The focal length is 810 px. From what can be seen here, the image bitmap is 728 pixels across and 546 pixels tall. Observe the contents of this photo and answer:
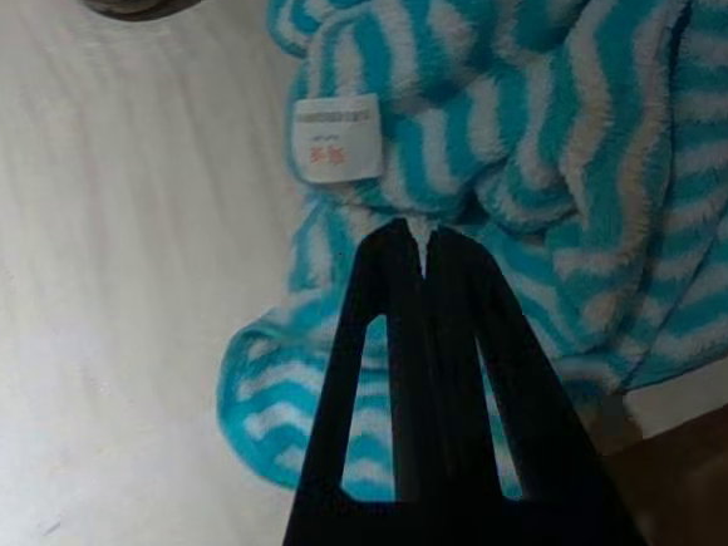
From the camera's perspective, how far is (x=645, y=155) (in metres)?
0.210

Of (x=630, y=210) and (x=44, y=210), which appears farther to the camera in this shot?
(x=44, y=210)

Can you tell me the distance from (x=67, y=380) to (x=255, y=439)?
3.08 inches

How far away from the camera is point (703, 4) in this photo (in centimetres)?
20.0

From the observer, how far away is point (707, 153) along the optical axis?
22.3cm

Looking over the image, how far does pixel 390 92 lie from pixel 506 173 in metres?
0.040

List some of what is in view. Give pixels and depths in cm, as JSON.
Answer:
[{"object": "cloth", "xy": [588, 47], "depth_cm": 20.4}]

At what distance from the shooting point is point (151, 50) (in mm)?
326

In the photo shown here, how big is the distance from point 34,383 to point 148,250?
2.49 inches

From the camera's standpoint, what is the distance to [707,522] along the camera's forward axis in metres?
0.280

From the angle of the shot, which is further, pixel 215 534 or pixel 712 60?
pixel 215 534

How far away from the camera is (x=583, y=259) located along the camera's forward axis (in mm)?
225

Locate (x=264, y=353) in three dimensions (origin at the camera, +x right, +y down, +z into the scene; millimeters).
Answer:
(-32, 26, 261)

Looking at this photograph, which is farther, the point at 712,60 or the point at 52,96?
the point at 52,96

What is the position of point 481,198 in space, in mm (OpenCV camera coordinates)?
(35, -22, 245)

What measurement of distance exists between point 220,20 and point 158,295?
0.115 metres

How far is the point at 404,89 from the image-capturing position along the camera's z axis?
0.745ft

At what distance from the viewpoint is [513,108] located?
0.739ft
